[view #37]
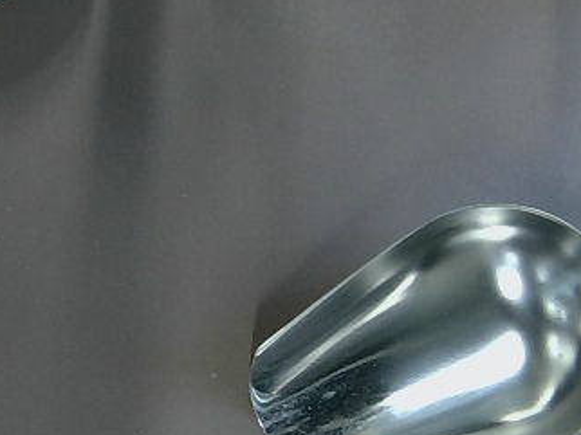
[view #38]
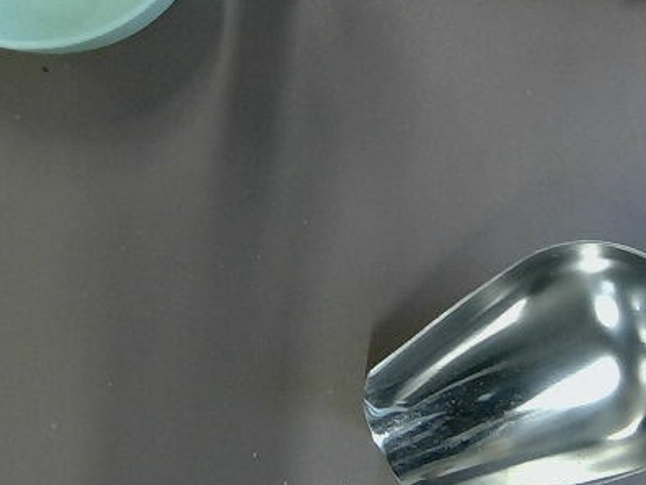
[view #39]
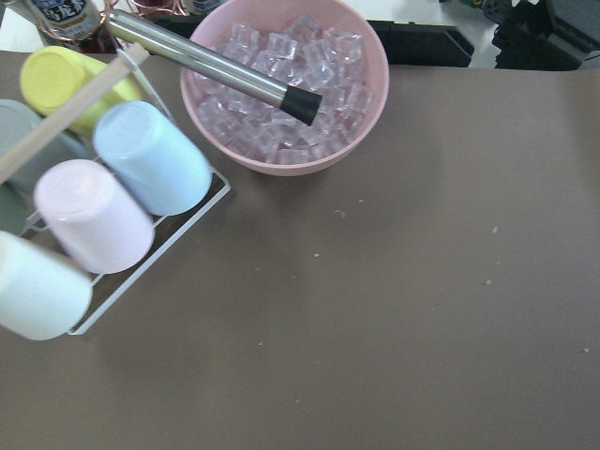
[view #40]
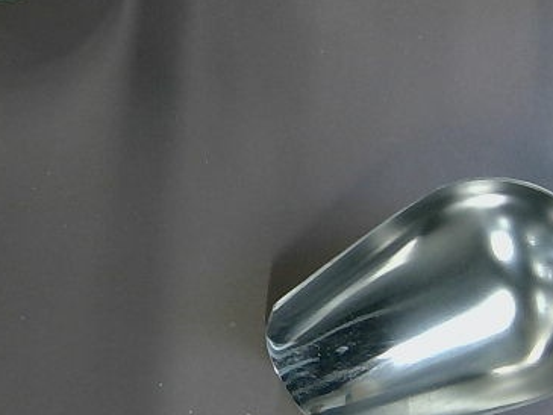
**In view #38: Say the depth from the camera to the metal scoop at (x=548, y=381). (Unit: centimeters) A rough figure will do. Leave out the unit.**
31

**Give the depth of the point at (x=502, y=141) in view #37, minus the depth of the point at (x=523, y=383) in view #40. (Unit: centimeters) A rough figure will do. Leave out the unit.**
6

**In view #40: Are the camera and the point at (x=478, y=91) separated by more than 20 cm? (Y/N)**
Y

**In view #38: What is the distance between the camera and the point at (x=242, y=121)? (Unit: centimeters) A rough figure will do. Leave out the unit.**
35

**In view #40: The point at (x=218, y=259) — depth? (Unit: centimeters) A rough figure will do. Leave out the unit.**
33

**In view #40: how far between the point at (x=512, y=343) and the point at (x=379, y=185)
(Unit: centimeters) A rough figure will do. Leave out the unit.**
9

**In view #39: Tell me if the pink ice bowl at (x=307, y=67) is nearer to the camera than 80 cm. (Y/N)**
Y

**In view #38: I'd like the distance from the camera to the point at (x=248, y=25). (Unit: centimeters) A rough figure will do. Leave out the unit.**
35

